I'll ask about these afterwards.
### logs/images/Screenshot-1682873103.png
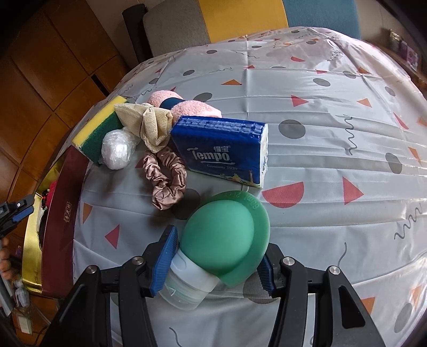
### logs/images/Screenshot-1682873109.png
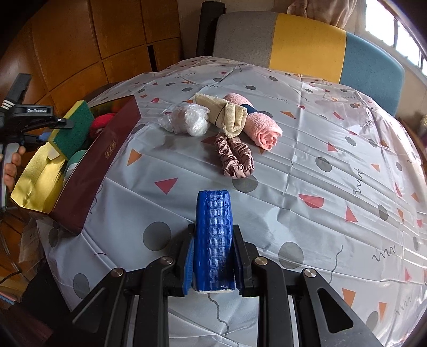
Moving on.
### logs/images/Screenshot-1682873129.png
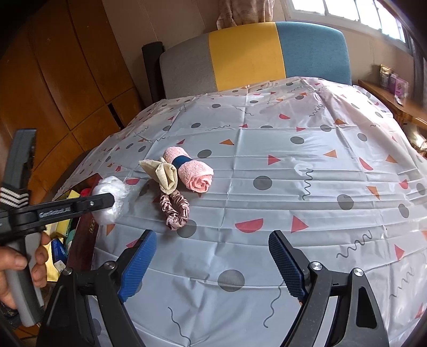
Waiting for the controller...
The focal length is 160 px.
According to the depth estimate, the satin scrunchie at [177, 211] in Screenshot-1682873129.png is ten inches from the camera.
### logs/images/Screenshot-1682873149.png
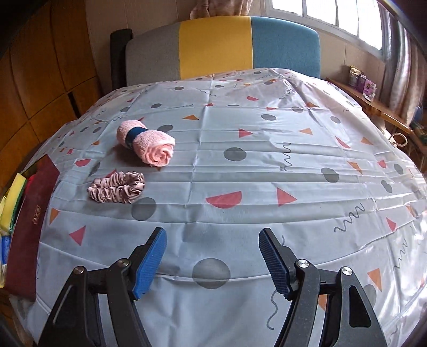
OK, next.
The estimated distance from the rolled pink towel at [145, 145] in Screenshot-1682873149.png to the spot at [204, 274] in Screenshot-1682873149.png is six inches.
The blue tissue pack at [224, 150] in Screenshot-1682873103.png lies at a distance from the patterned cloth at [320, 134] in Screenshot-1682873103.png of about five inches.
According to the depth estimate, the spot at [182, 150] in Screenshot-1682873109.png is nine inches from the camera.
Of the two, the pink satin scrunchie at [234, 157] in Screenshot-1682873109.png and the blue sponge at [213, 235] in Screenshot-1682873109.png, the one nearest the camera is the blue sponge.
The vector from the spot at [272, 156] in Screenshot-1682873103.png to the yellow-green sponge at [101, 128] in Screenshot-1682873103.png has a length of nine inches.
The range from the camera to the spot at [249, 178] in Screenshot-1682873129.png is ten inches.
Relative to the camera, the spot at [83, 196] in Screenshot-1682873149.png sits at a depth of seven inches.
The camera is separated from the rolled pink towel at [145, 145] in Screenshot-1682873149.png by seven inches.
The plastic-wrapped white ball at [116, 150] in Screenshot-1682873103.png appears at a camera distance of six inches.
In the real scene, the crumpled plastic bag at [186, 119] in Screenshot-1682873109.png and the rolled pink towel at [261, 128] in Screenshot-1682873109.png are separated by four inches, point to point.
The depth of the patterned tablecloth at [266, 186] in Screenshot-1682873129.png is ten inches.
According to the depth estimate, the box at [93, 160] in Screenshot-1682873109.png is seven inches from the camera.
